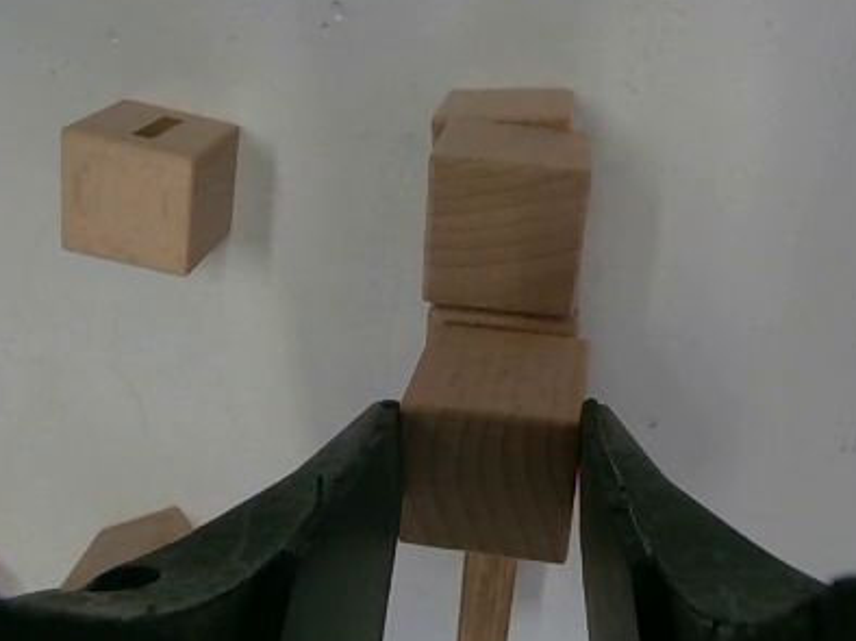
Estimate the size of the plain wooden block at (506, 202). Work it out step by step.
True span ~ 3.7 cm
Opposite edges: (495, 310), (515, 126)
Span in pixels = sqrt((515 - 495)**2 + (310 - 126)**2) = 185 px
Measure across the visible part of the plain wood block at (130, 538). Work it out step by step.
True span ~ 3.4 cm
Opposite edges: (77, 565), (182, 513)
Span in pixels = sqrt((182 - 77)**2 + (565 - 513)**2) = 117 px
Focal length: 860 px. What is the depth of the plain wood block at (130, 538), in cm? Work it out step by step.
Distance from the camera = focal length * true span / span in pixels = 860 * 3.4 / 117 = 25.0 cm
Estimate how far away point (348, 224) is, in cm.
22.3
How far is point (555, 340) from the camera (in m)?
0.163
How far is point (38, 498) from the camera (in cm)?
26.8
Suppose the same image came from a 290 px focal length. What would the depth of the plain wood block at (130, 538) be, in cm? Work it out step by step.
Distance from the camera = focal length * true span / span in pixels = 290 * 3.4 / 117 = 8.4 cm
